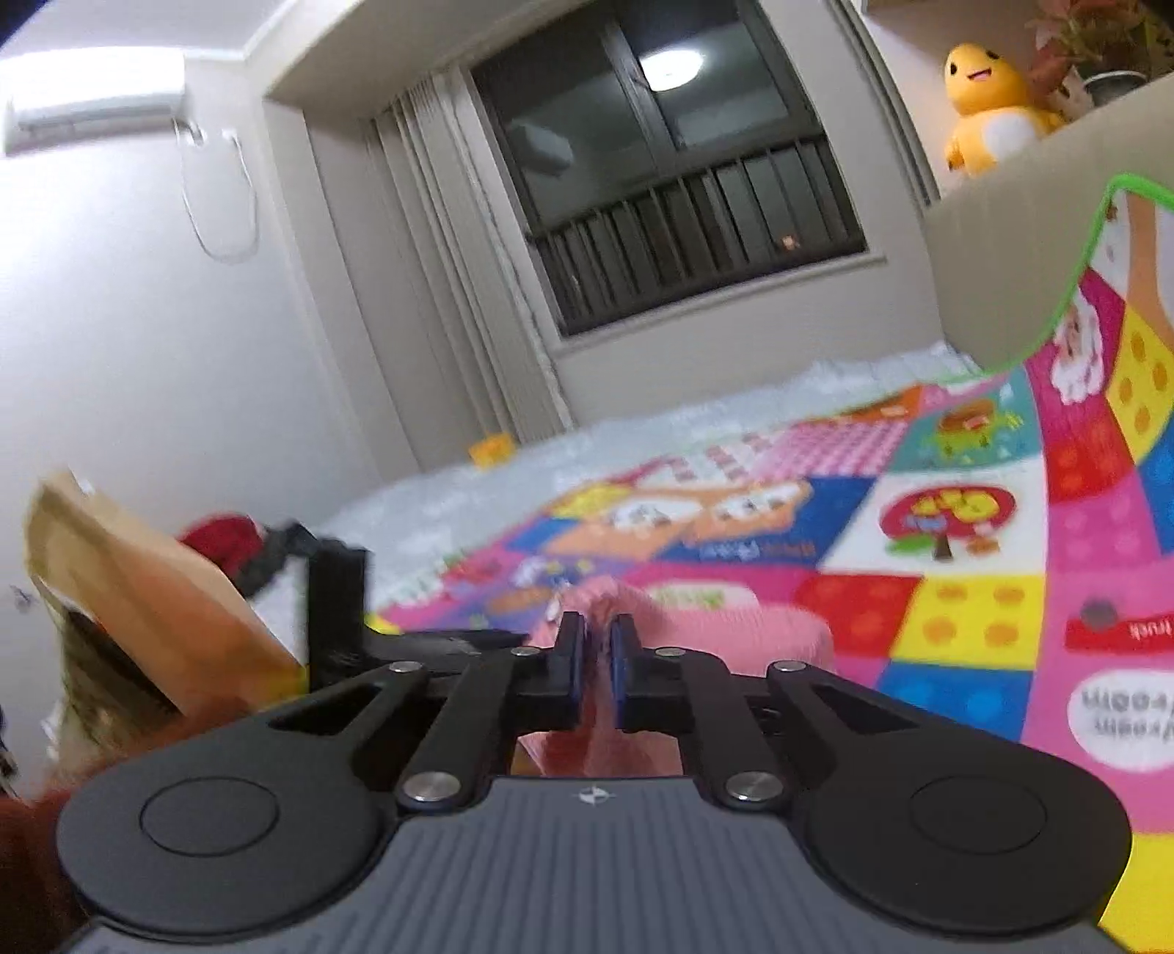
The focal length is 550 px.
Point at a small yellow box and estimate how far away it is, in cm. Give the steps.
Pixel: (491, 452)
Opposite edges: (472, 461), (513, 441)
Size in the image = √((513 - 472)² + (461 - 441)²) = 46 px
True size ≈ 13.1 cm
Distance = focal length · true size / size in the image = 550 · 13.1 / 46 = 156.6 cm
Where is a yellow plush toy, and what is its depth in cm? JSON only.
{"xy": [988, 140], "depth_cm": 70.9}
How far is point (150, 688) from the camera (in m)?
0.431
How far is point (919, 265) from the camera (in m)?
1.662
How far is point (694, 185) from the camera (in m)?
2.036
